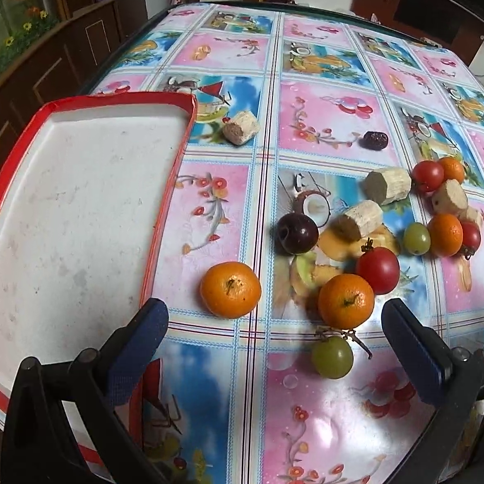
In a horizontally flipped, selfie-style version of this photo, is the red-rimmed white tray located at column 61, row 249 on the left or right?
right

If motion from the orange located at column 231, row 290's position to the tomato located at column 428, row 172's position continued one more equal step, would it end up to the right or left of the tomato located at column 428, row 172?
right

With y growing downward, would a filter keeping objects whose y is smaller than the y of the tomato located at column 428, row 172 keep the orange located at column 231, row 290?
no

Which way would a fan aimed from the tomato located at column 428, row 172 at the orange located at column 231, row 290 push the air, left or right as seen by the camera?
left

